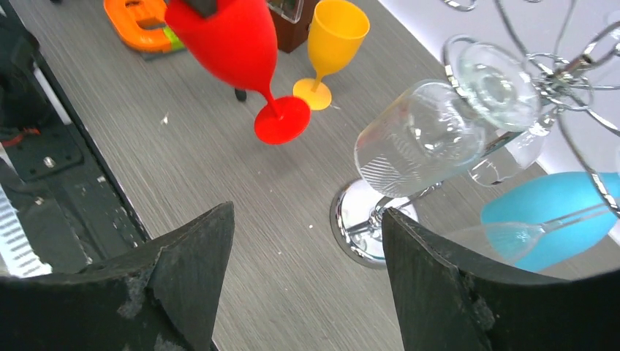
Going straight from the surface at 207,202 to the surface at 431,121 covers 34.7 cm.
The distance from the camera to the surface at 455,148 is 19.5 cm.
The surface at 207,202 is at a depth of 44.9 cm.
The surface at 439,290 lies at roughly 8.3 cm from the camera.
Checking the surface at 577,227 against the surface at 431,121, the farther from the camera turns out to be the surface at 577,227.
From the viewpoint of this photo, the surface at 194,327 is 10.1 cm away.
